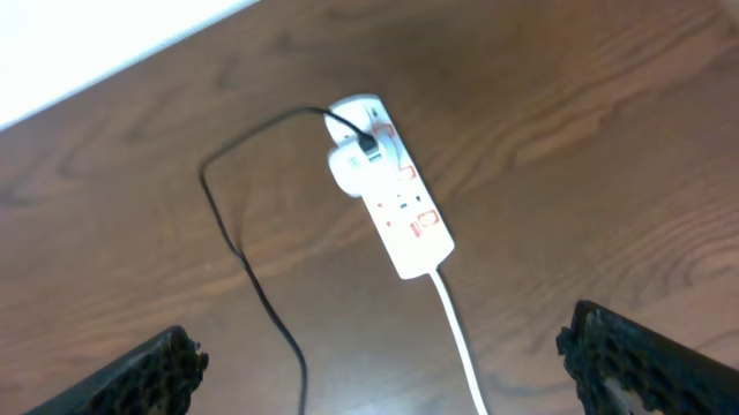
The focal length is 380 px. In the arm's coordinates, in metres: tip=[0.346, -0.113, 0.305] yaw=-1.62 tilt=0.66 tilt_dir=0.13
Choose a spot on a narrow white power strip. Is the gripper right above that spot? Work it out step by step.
Narrow white power strip: pixel (373, 167)
Where the gripper would land: (406, 302)
Offset right in the image ≈ -0.030 m
Offset up in the image ≈ 0.133 m
Image right, in the arm's axes = (cos(yaw), sin(yaw)) = (cos(-1.62), sin(-1.62)) = (-0.049, -0.999)
Image up, in the arm's axes = (-sin(yaw), cos(yaw)) = (0.999, -0.049)
Move = offset right · image right + offset up · image up = -0.030 · (-0.049, -0.999) + 0.133 · (0.999, -0.049) = (0.134, 0.023) m
New position = tip + move = (0.346, -0.113) + (0.134, 0.023) = (0.480, -0.090) m
Length of the move = √(0.134² + 0.023²) = 0.136 m
Lined up (within 0.02 m)? 0.136 ≥ 0.02, so no
